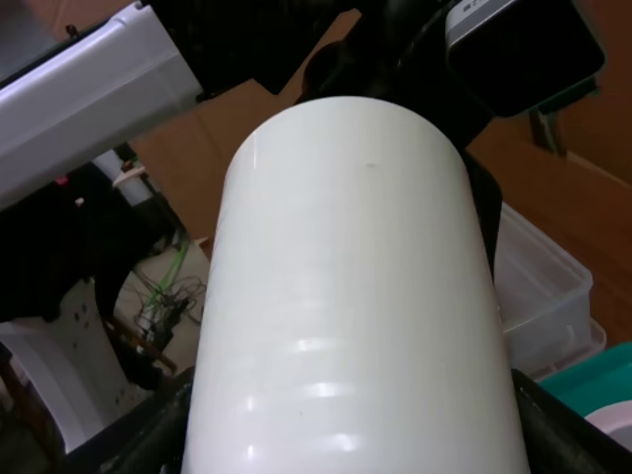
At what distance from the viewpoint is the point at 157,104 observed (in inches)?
9.47

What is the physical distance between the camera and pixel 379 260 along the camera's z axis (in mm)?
72

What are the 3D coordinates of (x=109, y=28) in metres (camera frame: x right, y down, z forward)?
(-0.103, -0.105, 0.222)

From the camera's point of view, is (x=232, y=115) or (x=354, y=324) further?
(x=232, y=115)

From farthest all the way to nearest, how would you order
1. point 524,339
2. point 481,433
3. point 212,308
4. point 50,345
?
point 524,339, point 50,345, point 212,308, point 481,433

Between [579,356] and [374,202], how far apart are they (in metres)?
0.498

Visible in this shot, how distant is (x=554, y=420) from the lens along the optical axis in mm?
67

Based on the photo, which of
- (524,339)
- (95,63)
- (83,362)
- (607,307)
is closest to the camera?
(95,63)

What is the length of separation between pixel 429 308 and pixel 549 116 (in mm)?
951

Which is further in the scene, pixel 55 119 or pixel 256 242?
pixel 55 119

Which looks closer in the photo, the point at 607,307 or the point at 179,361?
the point at 607,307

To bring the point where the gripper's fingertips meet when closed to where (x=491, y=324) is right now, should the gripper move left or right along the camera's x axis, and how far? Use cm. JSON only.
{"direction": "right", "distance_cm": 2.5}

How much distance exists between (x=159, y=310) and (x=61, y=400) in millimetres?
2439

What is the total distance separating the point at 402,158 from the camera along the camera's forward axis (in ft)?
0.280

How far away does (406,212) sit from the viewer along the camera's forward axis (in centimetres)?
7.8

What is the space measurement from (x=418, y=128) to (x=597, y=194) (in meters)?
0.736

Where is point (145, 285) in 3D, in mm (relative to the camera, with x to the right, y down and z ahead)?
(-1155, 328, 3020)

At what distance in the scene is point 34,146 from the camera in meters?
0.257

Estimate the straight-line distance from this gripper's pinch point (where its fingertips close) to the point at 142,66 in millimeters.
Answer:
206

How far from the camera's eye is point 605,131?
2.219ft

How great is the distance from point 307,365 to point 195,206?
0.918 meters

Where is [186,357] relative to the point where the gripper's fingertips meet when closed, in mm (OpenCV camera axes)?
(-647, 565, 2090)

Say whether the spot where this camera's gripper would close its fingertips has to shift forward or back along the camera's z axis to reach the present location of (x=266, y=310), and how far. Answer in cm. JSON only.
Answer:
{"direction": "back", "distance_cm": 2.3}

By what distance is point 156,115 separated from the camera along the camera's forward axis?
245mm

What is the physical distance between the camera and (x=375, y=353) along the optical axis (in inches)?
2.51

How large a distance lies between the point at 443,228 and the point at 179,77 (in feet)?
0.645

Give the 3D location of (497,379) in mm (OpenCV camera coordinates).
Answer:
(31, 24, 70)
